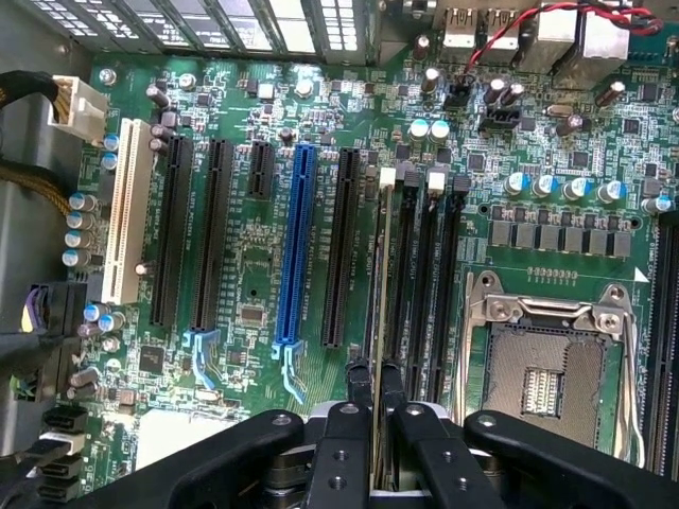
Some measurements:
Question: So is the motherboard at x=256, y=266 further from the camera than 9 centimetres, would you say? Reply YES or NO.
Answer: YES

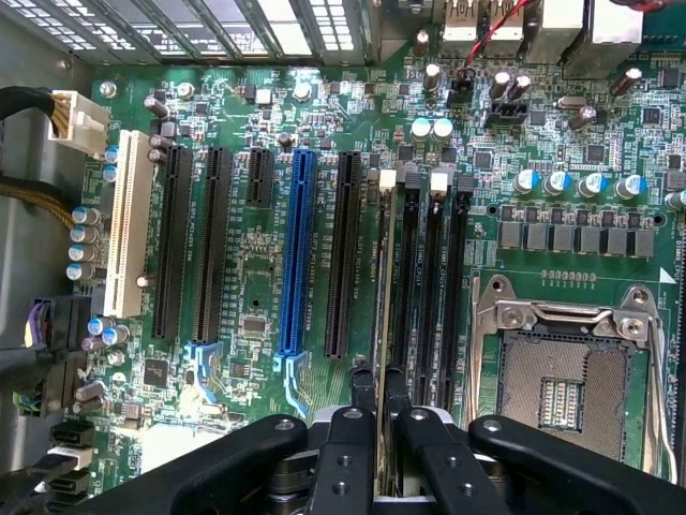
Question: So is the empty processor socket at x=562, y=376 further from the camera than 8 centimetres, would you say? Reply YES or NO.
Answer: YES

